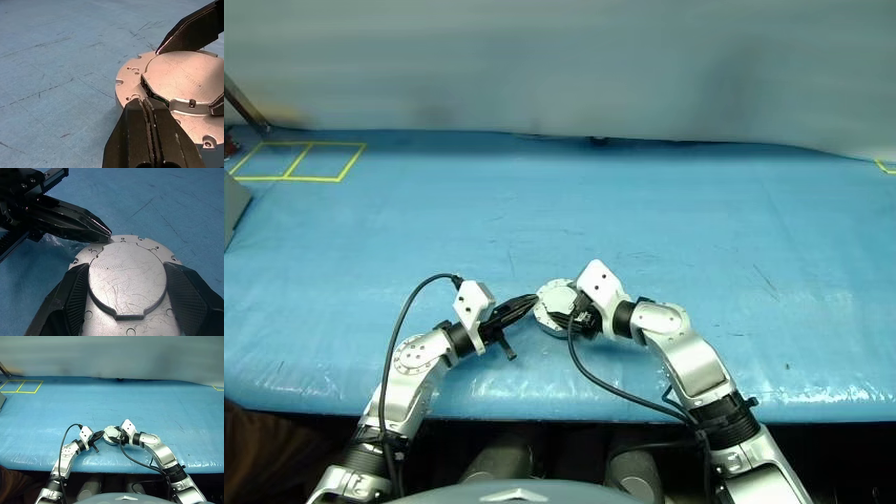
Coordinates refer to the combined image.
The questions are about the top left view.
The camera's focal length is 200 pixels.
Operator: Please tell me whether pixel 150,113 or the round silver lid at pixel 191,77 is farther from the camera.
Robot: round silver lid at pixel 191,77
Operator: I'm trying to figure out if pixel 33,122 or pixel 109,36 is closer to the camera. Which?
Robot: pixel 33,122
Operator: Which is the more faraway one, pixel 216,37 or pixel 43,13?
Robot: pixel 43,13
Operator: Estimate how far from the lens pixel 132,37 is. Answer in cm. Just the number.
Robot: 26.8
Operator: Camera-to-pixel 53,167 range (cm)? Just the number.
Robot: 12.2
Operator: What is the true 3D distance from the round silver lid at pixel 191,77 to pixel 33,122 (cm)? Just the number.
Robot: 11.6
